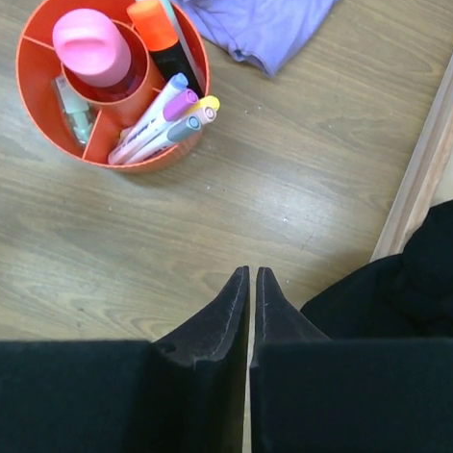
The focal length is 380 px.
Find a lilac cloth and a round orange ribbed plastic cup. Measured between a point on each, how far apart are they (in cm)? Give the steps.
Lilac cloth: at (263, 29), depth ≈ 36.6 cm
Round orange ribbed plastic cup: at (38, 65), depth ≈ 31.1 cm
Gap in the image plane ≈ 19.5 cm
Depth gap = 36.6 - 31.1 = 5.5 cm
Total distance = √(gap in the image plane² + depth gap²) = √(19.5² + 5.5²) = 20.3 cm
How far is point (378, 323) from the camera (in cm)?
33.7
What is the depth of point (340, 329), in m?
0.33
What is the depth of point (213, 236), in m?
0.41
